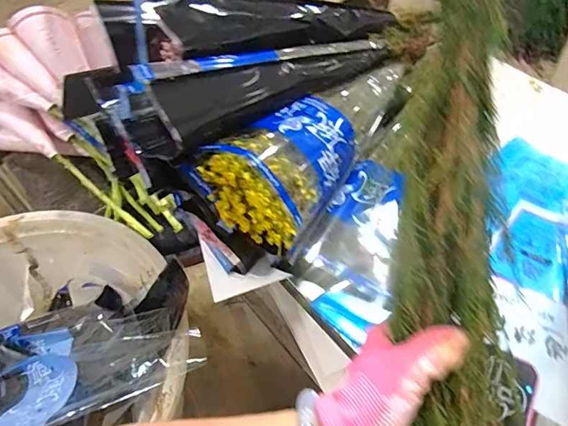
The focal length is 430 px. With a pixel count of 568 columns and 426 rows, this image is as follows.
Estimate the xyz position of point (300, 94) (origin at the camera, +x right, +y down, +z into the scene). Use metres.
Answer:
(0.029, -0.204, 0.733)

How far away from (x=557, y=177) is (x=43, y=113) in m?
1.575

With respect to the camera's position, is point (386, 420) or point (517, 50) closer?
point (386, 420)

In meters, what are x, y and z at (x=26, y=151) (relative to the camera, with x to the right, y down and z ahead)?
(-0.939, -0.225, 1.597)

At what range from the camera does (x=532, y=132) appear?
0.914 m

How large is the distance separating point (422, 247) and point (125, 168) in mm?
719

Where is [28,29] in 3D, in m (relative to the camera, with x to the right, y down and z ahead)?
(-0.880, -0.632, 1.509)

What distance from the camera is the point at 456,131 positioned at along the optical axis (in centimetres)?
25.5

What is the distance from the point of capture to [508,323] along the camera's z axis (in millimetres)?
650

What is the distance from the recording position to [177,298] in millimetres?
876

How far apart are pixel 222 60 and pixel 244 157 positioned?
16.4cm

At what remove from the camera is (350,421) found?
0.840ft

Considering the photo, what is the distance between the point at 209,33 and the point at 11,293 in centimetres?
89.0

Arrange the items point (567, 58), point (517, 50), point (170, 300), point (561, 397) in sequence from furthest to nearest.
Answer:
1. point (517, 50)
2. point (567, 58)
3. point (170, 300)
4. point (561, 397)

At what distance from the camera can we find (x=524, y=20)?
197.7 centimetres

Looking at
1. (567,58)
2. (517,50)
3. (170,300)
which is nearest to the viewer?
(170,300)

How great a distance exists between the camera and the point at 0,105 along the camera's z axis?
1.531 metres

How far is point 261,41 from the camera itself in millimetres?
715

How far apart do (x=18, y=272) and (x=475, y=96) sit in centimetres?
118.6

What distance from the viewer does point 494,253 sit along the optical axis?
2.360 ft

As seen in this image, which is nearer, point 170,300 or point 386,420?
point 386,420

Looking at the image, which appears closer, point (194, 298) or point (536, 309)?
point (536, 309)

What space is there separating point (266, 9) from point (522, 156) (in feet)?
1.856
